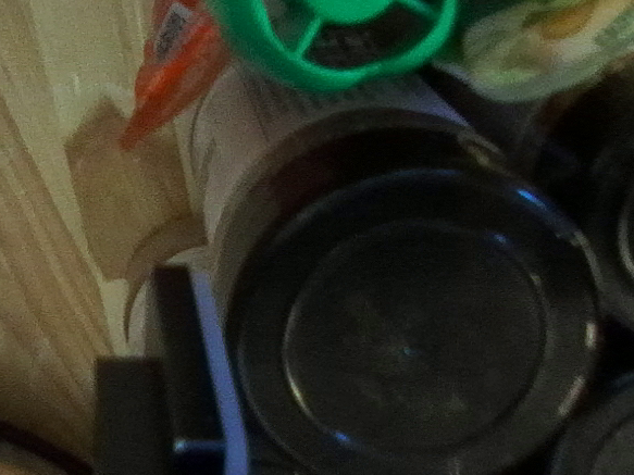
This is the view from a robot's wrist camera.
1. I'd like the distance from the camera to the spot at pixel <193, 213>.
294 mm
2. Compute the depth of the spot at pixel <186, 300> in camera coordinates.
135 mm
3. If I'm looking through this camera, how far away is the spot at pixel <12, 424>?
308 mm
4. Say the depth of the spot at pixel <256, 180>.
185 mm
5. When you look at this picture and think about how far things are from the camera, which would you say is nearer, the spot at pixel <112, 208> or the spot at pixel <378, 427>?
The spot at pixel <378, 427>
